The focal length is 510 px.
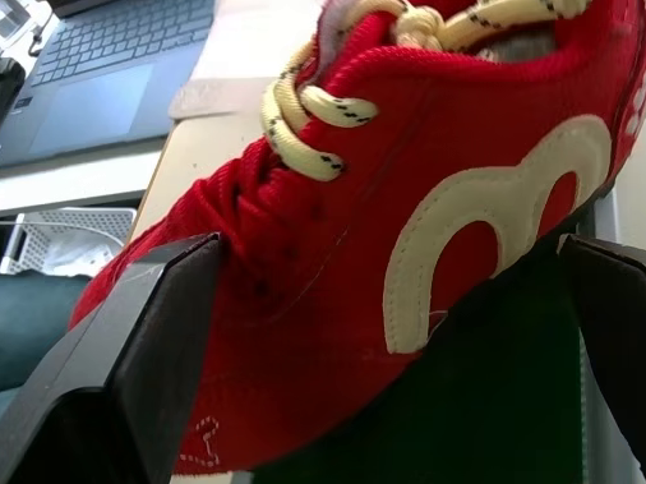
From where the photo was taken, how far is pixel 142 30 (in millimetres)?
529

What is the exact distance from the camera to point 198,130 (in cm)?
28.7

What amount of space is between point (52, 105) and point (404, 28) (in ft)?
1.76

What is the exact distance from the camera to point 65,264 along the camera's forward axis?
2.956ft

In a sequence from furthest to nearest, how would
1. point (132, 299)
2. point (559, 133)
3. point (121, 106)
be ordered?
1. point (121, 106)
2. point (559, 133)
3. point (132, 299)

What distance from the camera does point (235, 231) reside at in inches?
4.07

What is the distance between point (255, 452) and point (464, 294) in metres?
0.06

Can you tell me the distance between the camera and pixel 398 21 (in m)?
0.09

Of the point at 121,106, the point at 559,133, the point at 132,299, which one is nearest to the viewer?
the point at 132,299

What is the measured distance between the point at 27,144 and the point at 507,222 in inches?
21.08

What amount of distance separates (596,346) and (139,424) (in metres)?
0.08

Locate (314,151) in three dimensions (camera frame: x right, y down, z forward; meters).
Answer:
(-0.001, -0.017, 0.092)

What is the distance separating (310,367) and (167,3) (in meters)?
0.53

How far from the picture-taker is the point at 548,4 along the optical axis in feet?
0.28

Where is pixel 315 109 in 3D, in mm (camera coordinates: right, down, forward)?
(-1, -24, 90)

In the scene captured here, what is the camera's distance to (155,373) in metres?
0.07

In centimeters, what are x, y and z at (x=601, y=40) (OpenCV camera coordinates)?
(5.0, -3.6, 8.6)

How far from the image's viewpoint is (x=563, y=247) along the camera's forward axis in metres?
0.10

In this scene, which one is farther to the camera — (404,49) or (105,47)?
(105,47)

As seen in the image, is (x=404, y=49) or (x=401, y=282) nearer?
(x=404, y=49)

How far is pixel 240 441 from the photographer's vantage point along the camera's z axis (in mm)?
120

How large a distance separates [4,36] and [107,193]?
36.7 cm

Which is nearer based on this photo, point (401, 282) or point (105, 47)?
point (401, 282)
